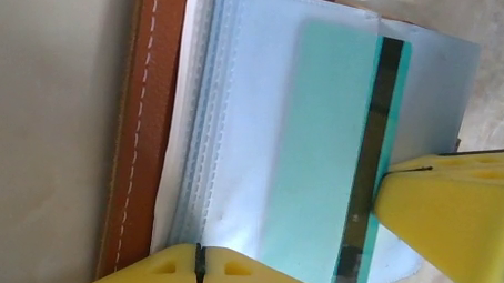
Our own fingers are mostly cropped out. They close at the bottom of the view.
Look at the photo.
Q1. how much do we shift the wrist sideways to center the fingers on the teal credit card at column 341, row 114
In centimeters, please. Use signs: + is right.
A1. 3.7

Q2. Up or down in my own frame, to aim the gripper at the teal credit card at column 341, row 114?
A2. up

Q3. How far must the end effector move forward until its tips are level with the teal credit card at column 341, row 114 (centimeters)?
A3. 3.4

